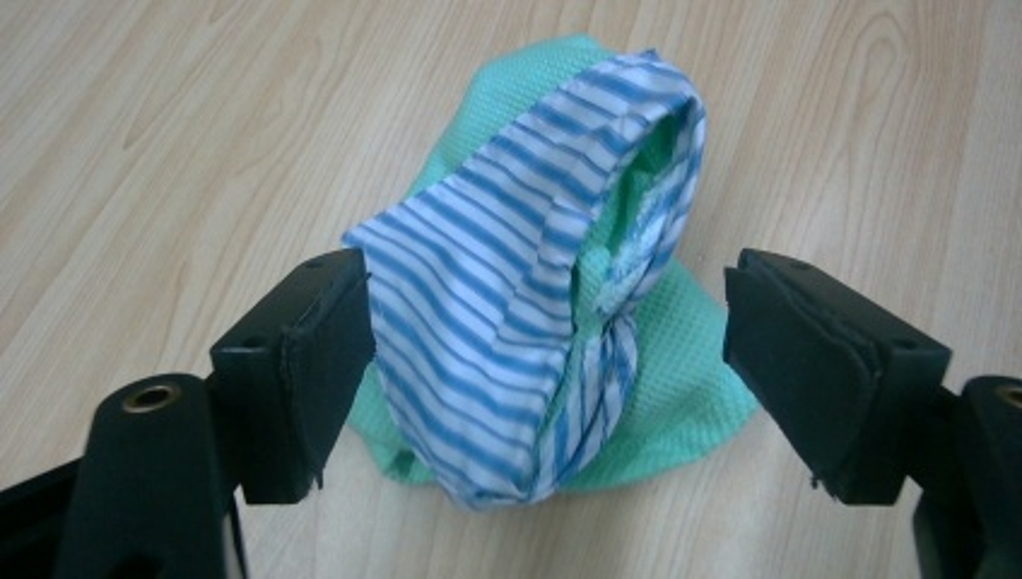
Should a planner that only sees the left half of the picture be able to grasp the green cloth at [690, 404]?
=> No
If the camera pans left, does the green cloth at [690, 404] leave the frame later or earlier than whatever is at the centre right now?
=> Earlier
